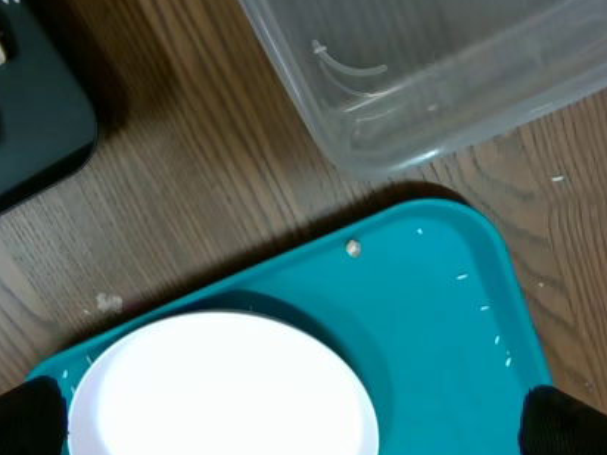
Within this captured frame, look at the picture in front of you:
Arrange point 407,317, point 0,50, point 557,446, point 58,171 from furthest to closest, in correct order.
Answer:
point 407,317 > point 58,171 > point 0,50 > point 557,446

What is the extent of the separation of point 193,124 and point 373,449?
22.0cm

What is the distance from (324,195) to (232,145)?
0.186ft

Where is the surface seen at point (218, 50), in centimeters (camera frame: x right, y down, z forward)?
(-4.2, -8.8, 23.8)

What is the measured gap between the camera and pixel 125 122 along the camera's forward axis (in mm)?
247

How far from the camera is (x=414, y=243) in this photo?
0.271 metres

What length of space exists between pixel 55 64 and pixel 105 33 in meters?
0.029

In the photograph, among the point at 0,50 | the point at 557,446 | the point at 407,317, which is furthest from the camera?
the point at 407,317

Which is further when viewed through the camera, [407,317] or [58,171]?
[407,317]

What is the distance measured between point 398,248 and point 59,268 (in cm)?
19.3

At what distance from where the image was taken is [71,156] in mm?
247

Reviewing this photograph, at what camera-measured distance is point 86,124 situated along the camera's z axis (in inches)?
9.55

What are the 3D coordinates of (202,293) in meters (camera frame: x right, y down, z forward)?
(-0.056, 0.037, 0.262)

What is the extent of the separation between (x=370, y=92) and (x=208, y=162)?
9.2 cm

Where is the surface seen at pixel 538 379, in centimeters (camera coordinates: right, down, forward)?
(14.5, 9.4, 29.4)

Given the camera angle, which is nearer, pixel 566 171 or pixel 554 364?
pixel 566 171

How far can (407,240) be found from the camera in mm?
270

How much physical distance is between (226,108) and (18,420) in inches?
7.60

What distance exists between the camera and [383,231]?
0.268 metres

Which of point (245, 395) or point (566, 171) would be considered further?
point (245, 395)

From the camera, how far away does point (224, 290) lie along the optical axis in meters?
0.271

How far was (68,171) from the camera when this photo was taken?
244 mm

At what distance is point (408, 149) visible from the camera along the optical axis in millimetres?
255
